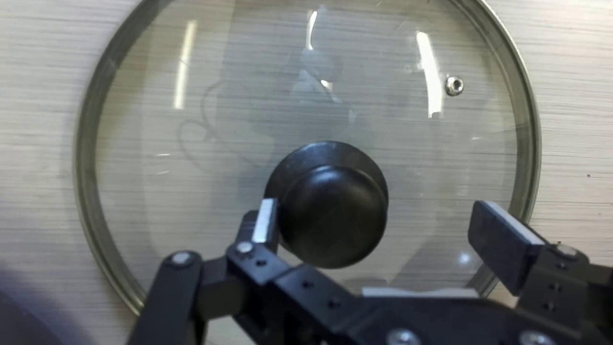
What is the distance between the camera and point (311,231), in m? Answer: I'd estimate 0.15 metres.
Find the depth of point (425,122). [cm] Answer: Depth: 20 centimetres.
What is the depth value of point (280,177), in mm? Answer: Estimated at 169 millimetres.
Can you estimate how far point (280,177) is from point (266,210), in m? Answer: Just about 0.03 metres.
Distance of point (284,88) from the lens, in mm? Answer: Approximately 192 millimetres.
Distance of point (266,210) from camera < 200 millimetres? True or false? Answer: true
